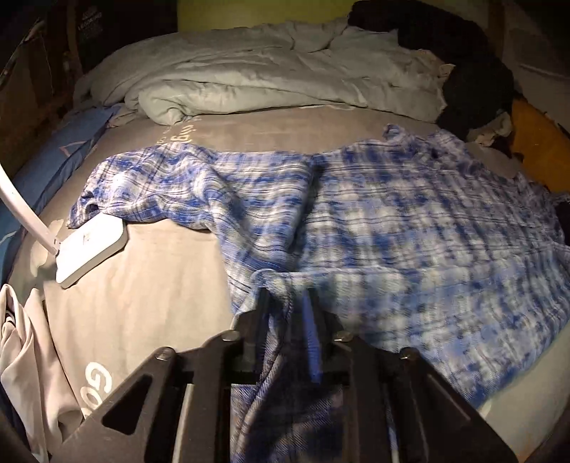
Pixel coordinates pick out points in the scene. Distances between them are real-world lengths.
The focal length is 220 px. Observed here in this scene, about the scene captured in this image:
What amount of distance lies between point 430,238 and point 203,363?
24.6 centimetres

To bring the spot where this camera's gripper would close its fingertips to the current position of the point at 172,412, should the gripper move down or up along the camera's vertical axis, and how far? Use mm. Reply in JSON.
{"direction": "down", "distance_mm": 21}

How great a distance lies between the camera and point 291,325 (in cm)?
12.7

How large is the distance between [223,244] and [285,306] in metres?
0.082

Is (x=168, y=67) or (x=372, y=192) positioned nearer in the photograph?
(x=372, y=192)

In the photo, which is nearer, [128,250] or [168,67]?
[128,250]

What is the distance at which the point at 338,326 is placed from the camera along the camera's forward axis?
0.086 m

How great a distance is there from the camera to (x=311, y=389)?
0.394ft

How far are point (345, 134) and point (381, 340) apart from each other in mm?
360

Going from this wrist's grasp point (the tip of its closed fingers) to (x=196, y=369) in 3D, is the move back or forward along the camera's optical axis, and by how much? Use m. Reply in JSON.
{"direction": "back", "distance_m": 0.072}

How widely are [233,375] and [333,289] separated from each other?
96mm

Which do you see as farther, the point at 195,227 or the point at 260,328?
the point at 195,227

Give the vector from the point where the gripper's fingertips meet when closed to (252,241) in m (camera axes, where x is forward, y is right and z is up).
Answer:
(0.063, -0.027, 0.032)

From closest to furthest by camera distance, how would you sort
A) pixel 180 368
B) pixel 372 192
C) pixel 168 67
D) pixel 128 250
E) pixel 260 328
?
pixel 180 368 → pixel 260 328 → pixel 128 250 → pixel 372 192 → pixel 168 67

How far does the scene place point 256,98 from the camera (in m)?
0.436

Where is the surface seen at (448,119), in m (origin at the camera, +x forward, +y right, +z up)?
(0.402, 0.448, 0.324)

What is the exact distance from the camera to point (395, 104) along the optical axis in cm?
45.3

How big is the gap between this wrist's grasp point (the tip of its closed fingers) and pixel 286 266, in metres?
0.054

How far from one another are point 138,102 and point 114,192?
489 mm

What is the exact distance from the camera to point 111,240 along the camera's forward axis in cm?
20.3

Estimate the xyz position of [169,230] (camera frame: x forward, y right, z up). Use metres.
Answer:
(0.228, -0.130, 0.010)

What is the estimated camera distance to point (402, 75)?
17.64 inches

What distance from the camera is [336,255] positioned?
7.99 inches

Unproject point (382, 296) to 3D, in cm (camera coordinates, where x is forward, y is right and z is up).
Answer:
(15.2, 7.6, -4.4)

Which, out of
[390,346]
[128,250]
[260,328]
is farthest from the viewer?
[128,250]

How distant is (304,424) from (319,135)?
0.414 m

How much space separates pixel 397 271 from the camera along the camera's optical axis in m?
0.159
